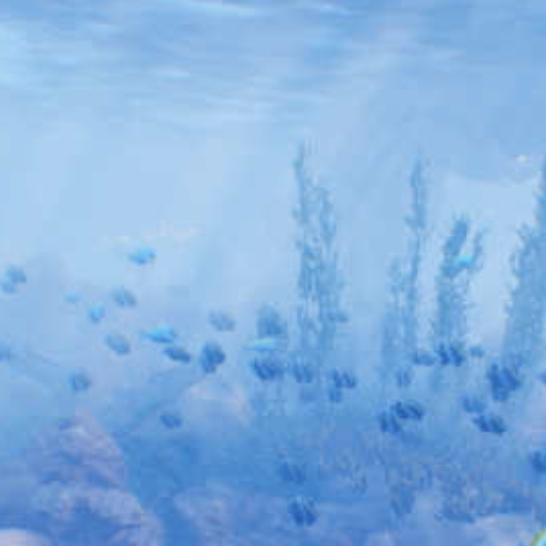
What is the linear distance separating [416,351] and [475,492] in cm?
340

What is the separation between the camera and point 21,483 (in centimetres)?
1337

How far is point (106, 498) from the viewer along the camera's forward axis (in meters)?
12.4

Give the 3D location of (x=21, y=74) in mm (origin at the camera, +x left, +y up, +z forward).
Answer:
(11637, 8830, 36376)

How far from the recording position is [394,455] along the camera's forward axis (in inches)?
589

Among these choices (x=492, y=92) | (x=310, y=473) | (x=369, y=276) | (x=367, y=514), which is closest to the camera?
(x=367, y=514)

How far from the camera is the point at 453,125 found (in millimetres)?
31393

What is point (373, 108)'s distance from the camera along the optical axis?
34201 mm

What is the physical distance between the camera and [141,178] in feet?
249

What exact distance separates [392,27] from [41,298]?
18052 mm

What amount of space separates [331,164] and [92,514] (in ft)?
102

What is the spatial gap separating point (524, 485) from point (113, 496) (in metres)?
8.62

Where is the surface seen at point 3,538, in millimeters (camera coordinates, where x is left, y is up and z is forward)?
(4499, -4543, 11027)

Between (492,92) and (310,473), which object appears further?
(492,92)

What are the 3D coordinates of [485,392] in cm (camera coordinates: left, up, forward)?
(-617, -345, 1789)

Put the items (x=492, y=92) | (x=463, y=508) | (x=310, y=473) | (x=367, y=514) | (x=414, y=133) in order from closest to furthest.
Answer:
(x=463, y=508), (x=367, y=514), (x=310, y=473), (x=492, y=92), (x=414, y=133)

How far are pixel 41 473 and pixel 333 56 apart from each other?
19.7m

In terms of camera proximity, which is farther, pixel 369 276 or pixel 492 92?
pixel 369 276

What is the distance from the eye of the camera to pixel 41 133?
60.0 metres

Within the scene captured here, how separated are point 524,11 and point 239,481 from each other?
15.8m

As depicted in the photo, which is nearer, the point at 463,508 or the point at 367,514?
the point at 463,508

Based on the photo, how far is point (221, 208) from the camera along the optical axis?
7840 centimetres

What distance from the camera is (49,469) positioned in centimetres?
1350
